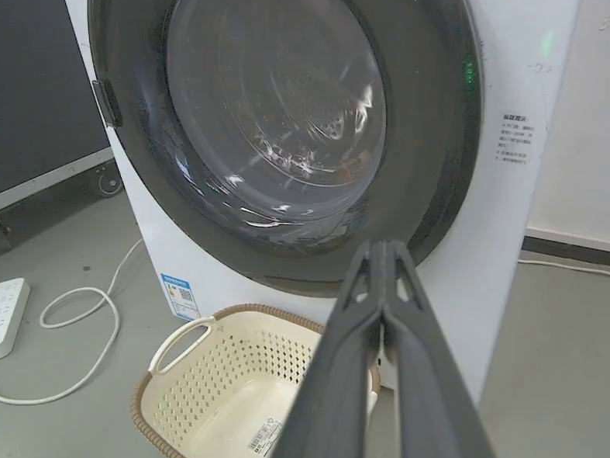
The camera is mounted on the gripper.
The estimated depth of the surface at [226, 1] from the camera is 0.445 m.
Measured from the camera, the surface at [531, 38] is 0.288 m away.
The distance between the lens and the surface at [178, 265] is 0.724 m.
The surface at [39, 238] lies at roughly 1.244 m from the camera.
